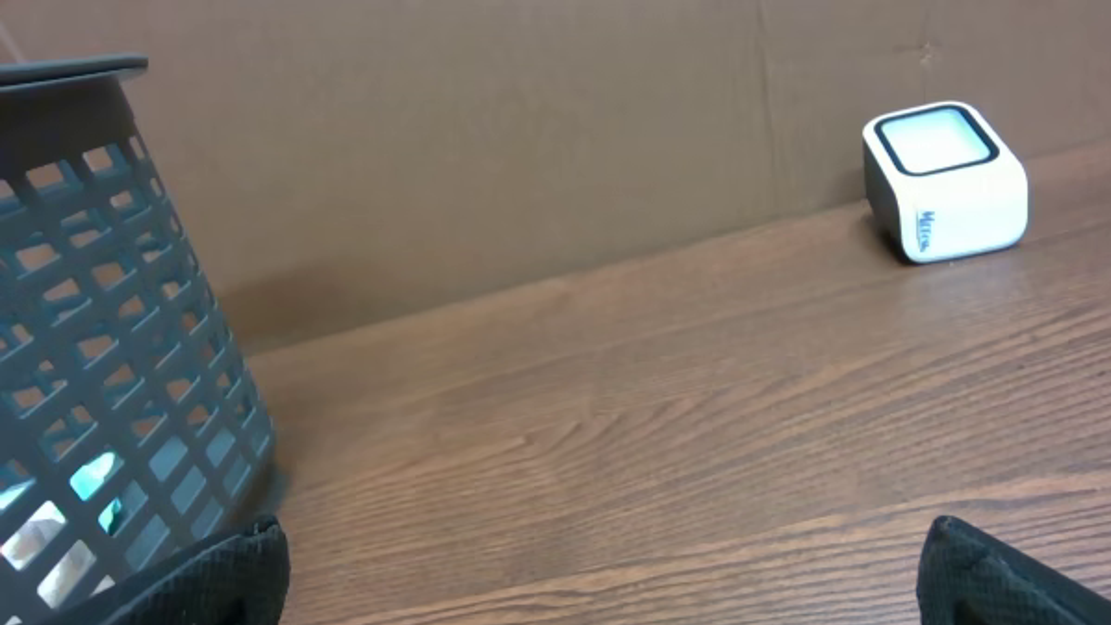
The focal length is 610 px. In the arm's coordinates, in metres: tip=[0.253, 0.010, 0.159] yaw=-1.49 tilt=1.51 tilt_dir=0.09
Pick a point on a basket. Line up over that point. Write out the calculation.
Basket: pixel (112, 334)
Going straight down, the gripper lands: below the picture
Error right in the picture ≈ -0.240 m
Error up in the picture ≈ 0.183 m
Picture right, in the arm's axes = (cos(yaw), sin(yaw)) = (cos(-1.49), sin(-1.49)) = (0.081, -0.997)
Picture up, in the arm's axes = (-sin(yaw), cos(yaw)) = (0.997, 0.081)
Move = error right × picture right + error up × picture up = -0.240 × (0.081, -0.997) + 0.183 × (0.997, 0.081) = (0.163, 0.254) m
Goal = tip + move = (0.253, 0.010) + (0.163, 0.254) = (0.416, 0.264) m
Length of the move = √(0.163² + 0.254²) = 0.302 m
Lined up before the move (within 0.02 m)? 0.302 ≥ 0.02, so no
